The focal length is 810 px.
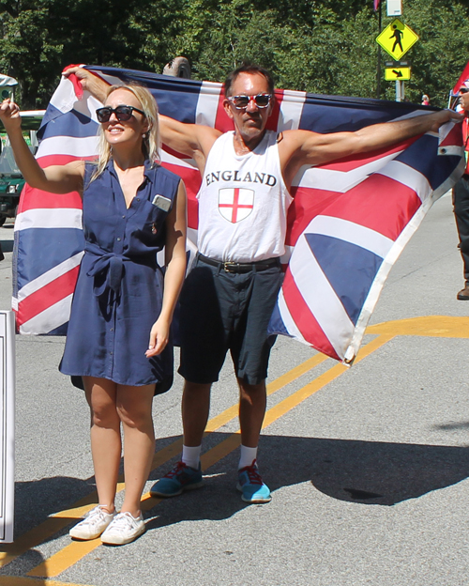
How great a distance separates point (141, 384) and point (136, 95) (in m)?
1.22

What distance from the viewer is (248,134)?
12.3 feet

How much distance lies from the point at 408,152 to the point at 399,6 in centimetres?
1680

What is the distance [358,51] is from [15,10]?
48.3ft

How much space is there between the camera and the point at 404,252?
12.5 metres

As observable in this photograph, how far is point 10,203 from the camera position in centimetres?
1762

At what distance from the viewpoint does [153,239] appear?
3.47m

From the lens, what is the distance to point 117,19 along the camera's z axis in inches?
1374

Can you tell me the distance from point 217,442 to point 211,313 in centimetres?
124

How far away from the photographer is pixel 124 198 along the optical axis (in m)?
3.44

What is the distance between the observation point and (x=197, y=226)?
4398 millimetres

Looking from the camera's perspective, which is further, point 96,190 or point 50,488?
point 50,488

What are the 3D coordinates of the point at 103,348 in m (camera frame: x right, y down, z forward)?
(-0.56, 0.24, 3.42)

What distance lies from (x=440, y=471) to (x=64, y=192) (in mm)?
2470

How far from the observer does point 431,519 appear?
3.76m

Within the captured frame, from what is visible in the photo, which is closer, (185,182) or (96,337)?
(96,337)

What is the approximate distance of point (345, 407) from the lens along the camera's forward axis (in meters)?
5.43

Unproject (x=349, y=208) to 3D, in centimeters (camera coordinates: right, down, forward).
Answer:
(58, -42, 407)

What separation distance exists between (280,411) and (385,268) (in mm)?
1845

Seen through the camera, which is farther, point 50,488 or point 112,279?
point 50,488

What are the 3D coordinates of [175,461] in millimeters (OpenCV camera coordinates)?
(-326, 936, 4480)
